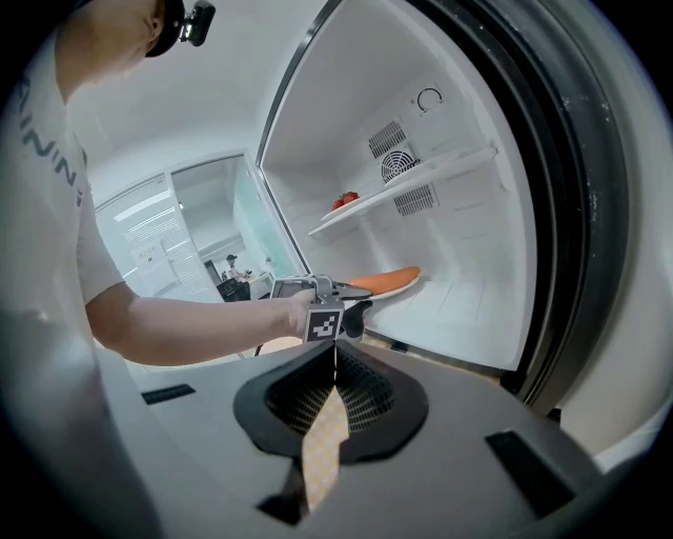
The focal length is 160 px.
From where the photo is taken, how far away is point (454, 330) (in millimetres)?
177

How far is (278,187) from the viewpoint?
0.287 metres

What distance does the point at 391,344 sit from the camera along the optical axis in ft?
0.845

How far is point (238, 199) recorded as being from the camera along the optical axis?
1963 mm

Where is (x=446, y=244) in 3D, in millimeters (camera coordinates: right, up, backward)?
(207, 46, -268)

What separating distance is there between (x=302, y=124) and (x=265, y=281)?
11.114ft

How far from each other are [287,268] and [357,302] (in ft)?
5.723

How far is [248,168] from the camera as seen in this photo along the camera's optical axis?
1.364 metres

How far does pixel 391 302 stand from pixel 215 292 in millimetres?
1502

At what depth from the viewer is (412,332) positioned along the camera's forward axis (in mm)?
218

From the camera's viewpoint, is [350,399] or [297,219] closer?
[350,399]

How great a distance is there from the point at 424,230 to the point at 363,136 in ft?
0.737

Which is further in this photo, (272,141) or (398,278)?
(398,278)

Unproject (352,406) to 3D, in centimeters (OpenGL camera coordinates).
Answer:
(0.9, -8.6, -8.1)

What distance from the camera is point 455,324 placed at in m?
0.184

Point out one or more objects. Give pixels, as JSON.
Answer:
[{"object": "plate", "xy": [404, 288]}]

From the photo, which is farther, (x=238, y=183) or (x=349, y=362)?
(x=238, y=183)

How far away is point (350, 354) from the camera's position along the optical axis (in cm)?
8.6
